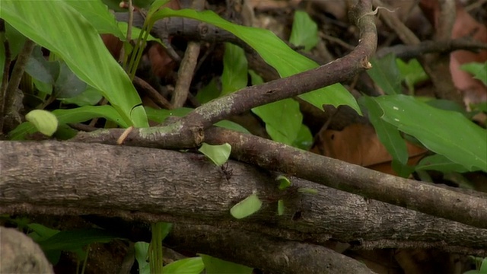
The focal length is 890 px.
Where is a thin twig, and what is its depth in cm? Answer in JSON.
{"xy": [17, 74], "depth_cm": 43.9}
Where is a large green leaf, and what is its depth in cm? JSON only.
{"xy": [270, 53], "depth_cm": 47.9}
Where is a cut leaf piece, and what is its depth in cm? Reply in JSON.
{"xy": [42, 121], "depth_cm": 38.1}
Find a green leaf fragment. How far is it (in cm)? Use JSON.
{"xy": [216, 152], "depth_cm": 40.5}
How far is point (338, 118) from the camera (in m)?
0.703
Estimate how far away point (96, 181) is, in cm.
38.8
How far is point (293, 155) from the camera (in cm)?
42.0
